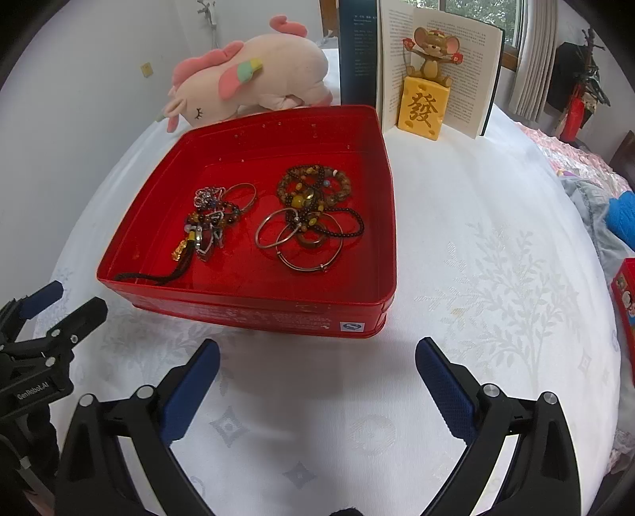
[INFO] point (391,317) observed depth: 0.18 metres
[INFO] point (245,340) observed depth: 0.18 metres
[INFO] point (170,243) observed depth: 0.24 metres
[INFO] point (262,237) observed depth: 0.23 metres
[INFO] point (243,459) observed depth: 0.13 metres
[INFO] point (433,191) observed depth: 0.24 metres
